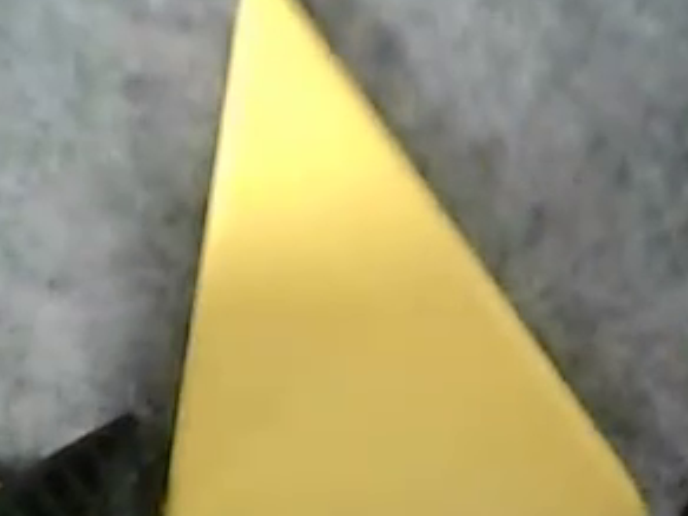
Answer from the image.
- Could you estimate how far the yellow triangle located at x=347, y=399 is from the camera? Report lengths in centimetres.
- 10.6 cm.
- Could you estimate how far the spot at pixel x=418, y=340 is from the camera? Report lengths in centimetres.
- 10.3 cm.
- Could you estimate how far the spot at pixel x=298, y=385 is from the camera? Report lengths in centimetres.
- 10.5 cm.
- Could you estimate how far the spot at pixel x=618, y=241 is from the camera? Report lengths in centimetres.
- 10.7 cm.
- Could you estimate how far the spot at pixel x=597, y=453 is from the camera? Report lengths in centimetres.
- 10.9 cm.
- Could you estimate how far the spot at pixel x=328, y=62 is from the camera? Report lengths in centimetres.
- 9.4 cm.
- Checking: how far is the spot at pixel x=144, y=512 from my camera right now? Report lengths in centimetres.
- 11.0 cm.
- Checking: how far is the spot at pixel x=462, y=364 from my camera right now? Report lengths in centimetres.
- 10.4 cm.
